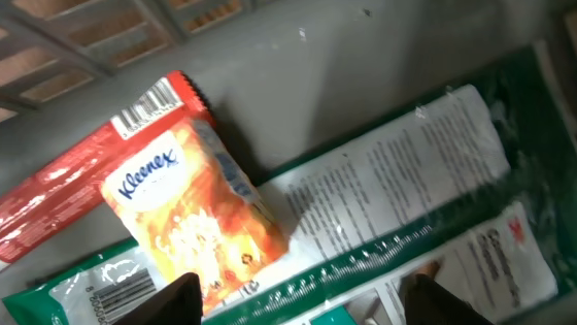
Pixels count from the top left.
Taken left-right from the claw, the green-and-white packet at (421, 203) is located 2.5 inches to the right.
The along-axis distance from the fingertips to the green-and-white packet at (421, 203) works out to 3.1 inches.
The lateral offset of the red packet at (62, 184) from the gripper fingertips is 4.5 inches to the left.
